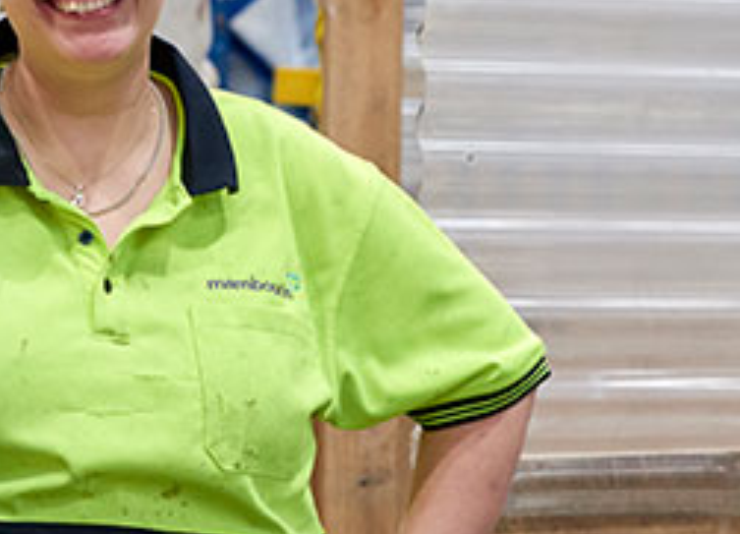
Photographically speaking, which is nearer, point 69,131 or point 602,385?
point 69,131

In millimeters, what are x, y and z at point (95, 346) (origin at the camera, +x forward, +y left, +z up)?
(2270, 242, -70)

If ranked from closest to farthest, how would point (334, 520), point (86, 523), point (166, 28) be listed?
point (86, 523)
point (334, 520)
point (166, 28)

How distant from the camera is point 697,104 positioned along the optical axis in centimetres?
384

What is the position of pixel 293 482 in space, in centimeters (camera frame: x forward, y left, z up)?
(238, 7, -20)

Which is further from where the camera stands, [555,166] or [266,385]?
[555,166]

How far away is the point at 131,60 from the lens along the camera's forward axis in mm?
2403

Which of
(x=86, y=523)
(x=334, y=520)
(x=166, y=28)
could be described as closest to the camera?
(x=86, y=523)

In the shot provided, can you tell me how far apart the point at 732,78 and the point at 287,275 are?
161 centimetres

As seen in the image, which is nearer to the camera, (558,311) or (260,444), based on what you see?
(260,444)

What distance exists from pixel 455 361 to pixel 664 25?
141cm

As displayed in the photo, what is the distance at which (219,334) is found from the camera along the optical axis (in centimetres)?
232

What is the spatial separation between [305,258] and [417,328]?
136 millimetres

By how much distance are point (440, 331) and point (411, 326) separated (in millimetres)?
31

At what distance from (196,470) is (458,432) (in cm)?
39

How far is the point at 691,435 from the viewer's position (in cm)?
385

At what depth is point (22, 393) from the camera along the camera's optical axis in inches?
88.1

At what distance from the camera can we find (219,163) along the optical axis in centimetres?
240

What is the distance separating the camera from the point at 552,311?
148 inches

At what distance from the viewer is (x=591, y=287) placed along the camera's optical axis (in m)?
3.79

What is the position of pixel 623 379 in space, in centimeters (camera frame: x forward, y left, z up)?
(382, -37, -16)

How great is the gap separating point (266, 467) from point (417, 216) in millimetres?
336

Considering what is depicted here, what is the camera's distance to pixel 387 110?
3509 mm
